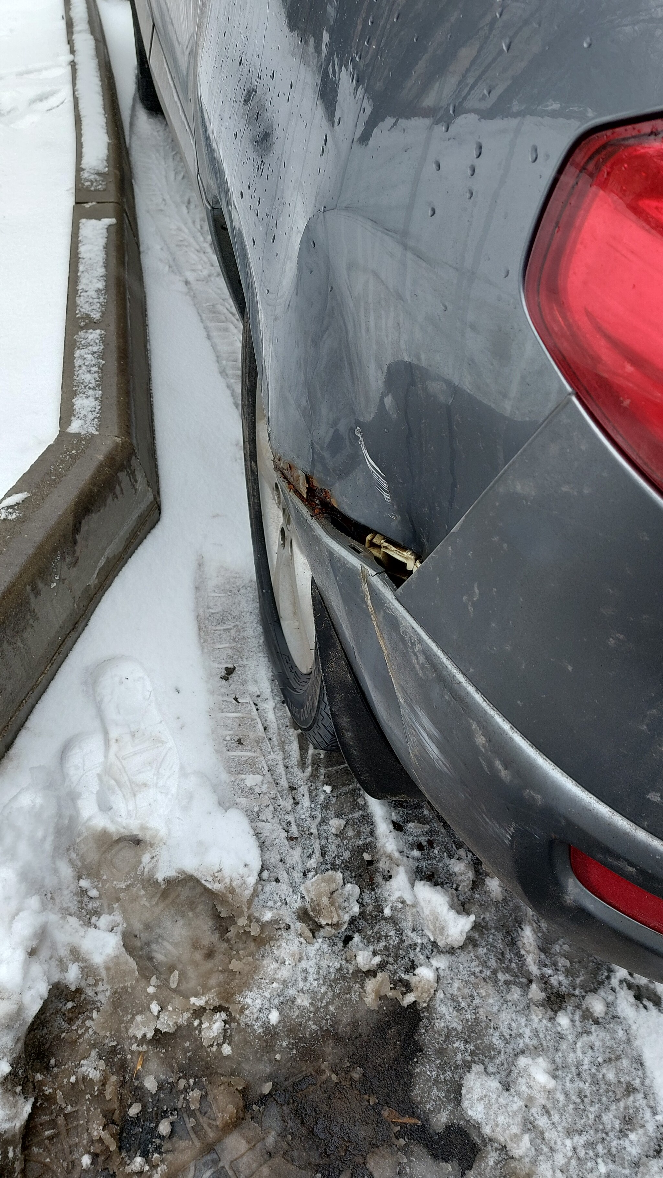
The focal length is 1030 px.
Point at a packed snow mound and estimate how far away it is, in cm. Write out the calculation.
Position in the image: (155, 792)
Endpoints: (95, 674), (244, 912)
Size in the image = sqrt((244 - 95)**2 + (912 - 674)**2) = 281 px
Real size ~ 33.5 cm
Distance from the camera = focal length * real size / size in the image = 1030 * 33.5 / 281 = 122.8 cm
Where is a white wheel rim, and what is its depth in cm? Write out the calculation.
Position in the image: (285, 554)
Endpoints: (258, 382), (306, 674)
Size in the image = sqrt((306 - 258)**2 + (674 - 382)**2) = 296 px
Real size ~ 37.4 cm
Distance from the camera = focal length * real size / size in the image = 1030 * 37.4 / 296 = 130.1 cm
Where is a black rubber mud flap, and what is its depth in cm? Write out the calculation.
Position in the image: (356, 718)
Endpoints: (311, 583), (389, 798)
Size in the image = sqrt((389 - 311)**2 + (798 - 583)**2) = 229 px
Real size ~ 23.9 cm
Distance from the camera = focal length * real size / size in the image = 1030 * 23.9 / 229 = 107.5 cm
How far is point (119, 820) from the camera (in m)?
1.210
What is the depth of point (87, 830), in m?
1.199
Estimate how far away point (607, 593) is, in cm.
66.4
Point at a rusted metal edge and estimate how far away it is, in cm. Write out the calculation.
Position in the image: (347, 525)
Endpoints: (273, 459), (412, 573)
Size in the image = sqrt((412 - 273)**2 + (573 - 459)**2) = 180 px
Real size ~ 15.9 cm
Distance from the camera = focal length * real size / size in the image = 1030 * 15.9 / 180 = 91.0 cm
